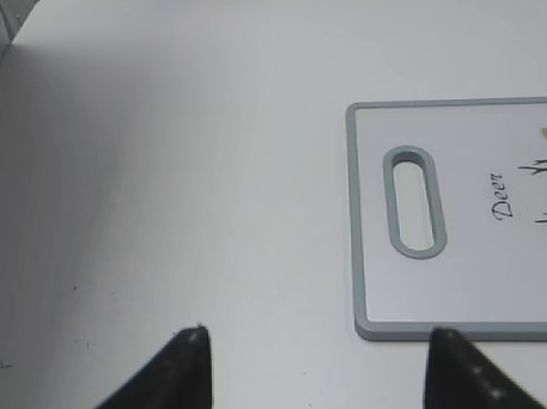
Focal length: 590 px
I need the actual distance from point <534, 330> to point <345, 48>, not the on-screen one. Approximately 34.1 centimetres
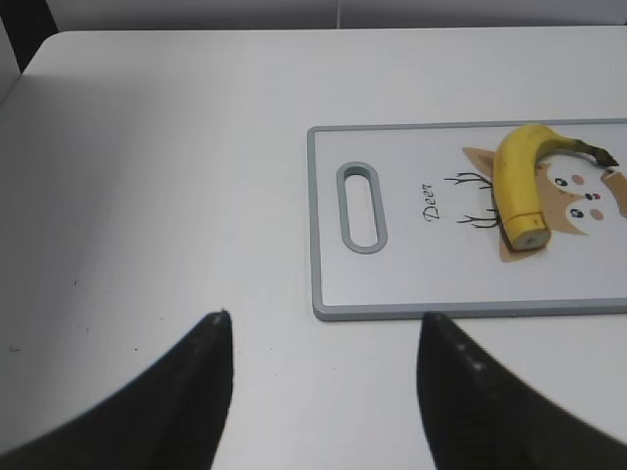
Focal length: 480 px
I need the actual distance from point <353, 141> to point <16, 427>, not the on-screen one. Approximately 37.9 centimetres
